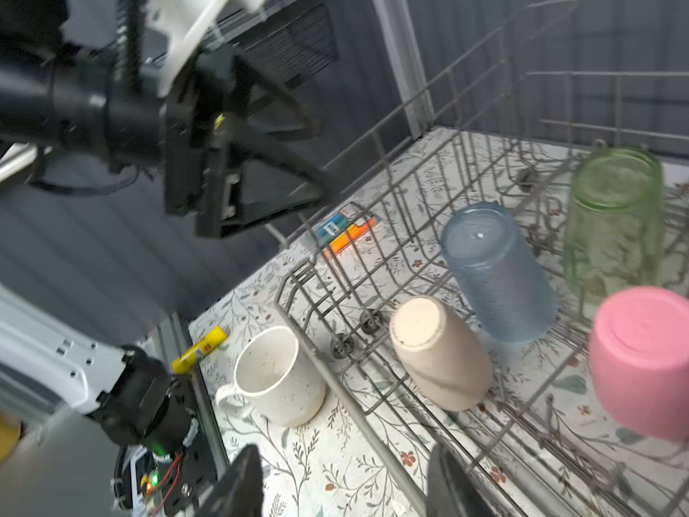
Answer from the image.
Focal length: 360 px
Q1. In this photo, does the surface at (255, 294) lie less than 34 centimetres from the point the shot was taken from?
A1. No

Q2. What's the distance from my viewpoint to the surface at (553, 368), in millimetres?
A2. 386

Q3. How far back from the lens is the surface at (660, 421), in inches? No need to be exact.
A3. 10

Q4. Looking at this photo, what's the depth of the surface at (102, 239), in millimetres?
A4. 665

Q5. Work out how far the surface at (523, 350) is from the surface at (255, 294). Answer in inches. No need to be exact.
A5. 19

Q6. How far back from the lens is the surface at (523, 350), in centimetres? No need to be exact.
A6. 41

